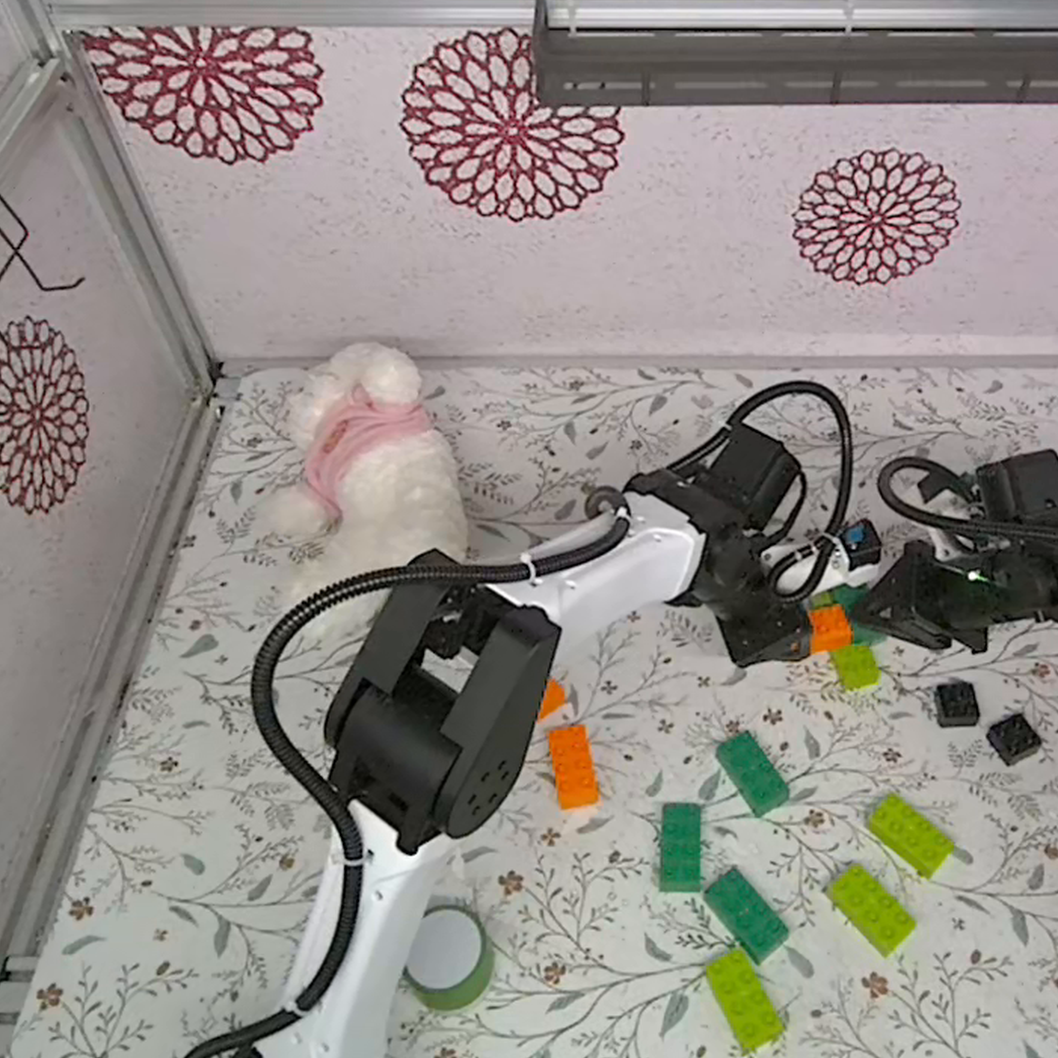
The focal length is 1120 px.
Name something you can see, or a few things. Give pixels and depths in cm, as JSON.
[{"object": "lime lego brick", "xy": [877, 912], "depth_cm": 84.9}, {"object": "orange lego brick", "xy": [578, 787], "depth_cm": 91.6}, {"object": "lime lego brick", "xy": [744, 1001], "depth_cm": 80.8}, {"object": "lime lego brick", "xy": [901, 829], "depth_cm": 89.3}, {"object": "black small lego", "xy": [1014, 740], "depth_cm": 94.1}]
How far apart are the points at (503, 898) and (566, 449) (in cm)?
46.2
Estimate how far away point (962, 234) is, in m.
1.164
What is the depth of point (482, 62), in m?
1.010
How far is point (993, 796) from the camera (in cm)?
92.9
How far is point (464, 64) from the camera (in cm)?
100.8
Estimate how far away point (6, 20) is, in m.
0.928
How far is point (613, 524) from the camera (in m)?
0.687
